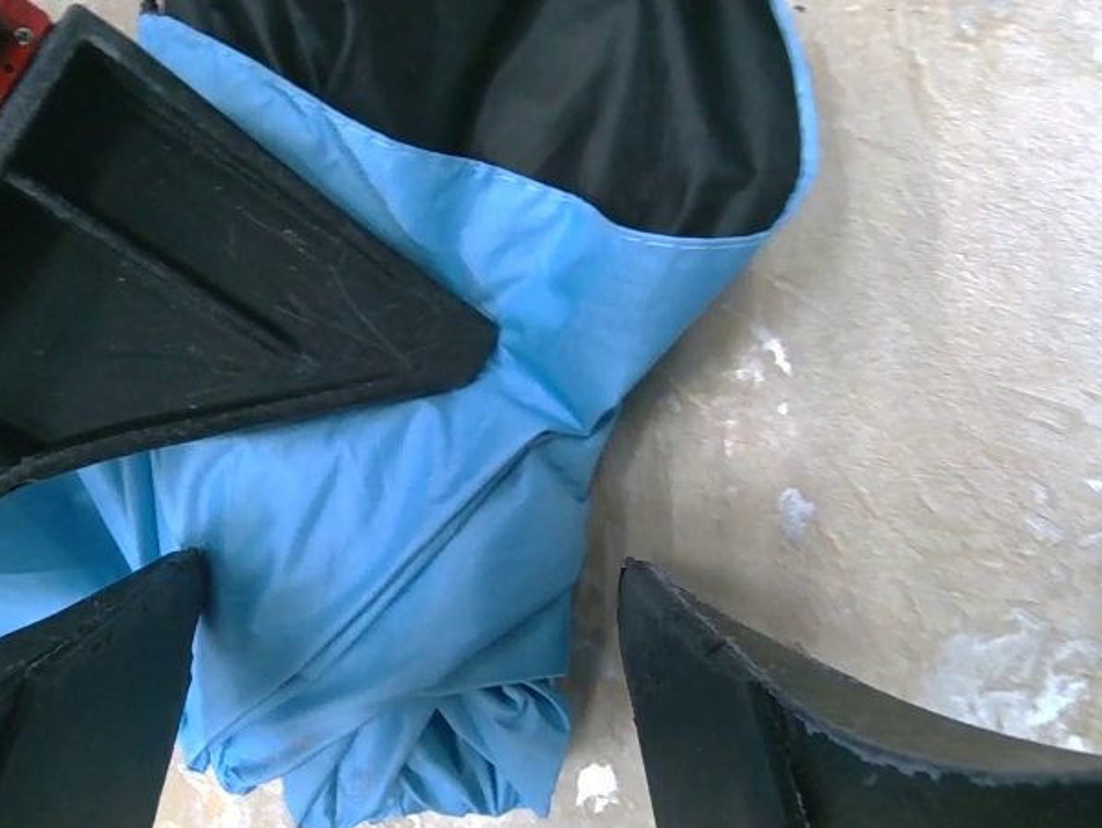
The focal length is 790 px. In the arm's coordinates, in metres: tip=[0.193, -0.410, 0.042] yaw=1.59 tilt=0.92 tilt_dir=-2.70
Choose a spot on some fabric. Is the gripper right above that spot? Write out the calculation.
Fabric: at (385, 521)
Going straight down, the gripper lands at: (411, 575)
Offset right in the picture ≈ 0.003 m
Offset up in the picture ≈ 0.012 m
Picture right, in the arm's axes = (cos(yaw), sin(yaw)) = (cos(1.59), sin(1.59)) = (-0.019, 1.000)
Picture up, in the arm's axes = (-sin(yaw), cos(yaw)) = (-1.000, -0.019)
Move = offset right × picture right + offset up × picture up = 0.003 × (-0.019, 1.000) + 0.012 × (-1.000, -0.019) = (-0.012, 0.003) m
New position = tip + move = (0.193, -0.410) + (-0.012, 0.003) = (0.181, -0.407) m
Length of the move = √((-0.012)² + 0.003²) = 0.012 m
Lined up (within 0.02 m)? 0.012 < 0.02, so yes
